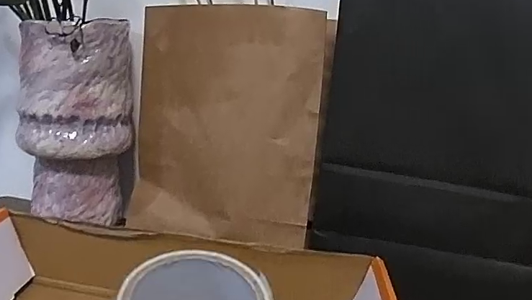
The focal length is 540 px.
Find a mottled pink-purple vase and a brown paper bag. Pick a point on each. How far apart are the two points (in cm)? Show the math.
Mottled pink-purple vase: pixel (74, 109), depth: about 54.3 cm
Brown paper bag: pixel (230, 80), depth: about 53.8 cm
Offset in the image plane: about 16.3 cm
Depth offset = 54.3 - 53.8 = 0.5 cm
Total distance = sqrt(offset in the image plane^2 + depth offset^2) = sqrt(16.3^2 + 0.5^2) = 16.3 cm
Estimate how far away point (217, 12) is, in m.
0.535
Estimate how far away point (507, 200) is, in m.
0.421
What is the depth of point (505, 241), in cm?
42.9
